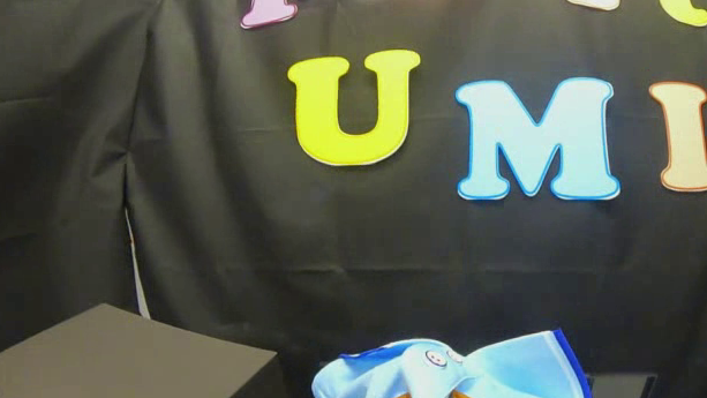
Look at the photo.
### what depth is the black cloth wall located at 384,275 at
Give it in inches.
34 inches

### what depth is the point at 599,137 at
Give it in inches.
26 inches

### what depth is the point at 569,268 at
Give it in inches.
27 inches

